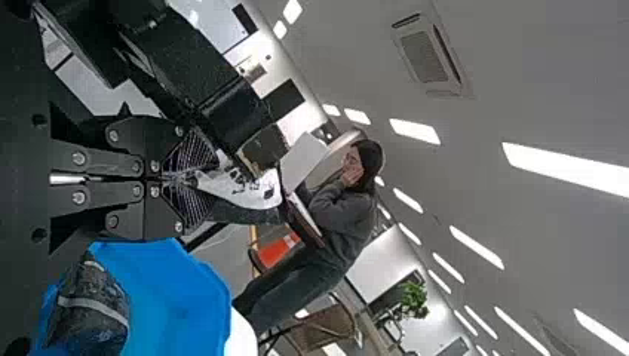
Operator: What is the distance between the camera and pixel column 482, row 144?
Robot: About 3.23 meters
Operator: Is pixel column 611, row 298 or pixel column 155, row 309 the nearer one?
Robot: Pixel column 155, row 309
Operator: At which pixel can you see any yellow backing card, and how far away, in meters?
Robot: Not found
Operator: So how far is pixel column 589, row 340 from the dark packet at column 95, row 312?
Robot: About 5.03 meters
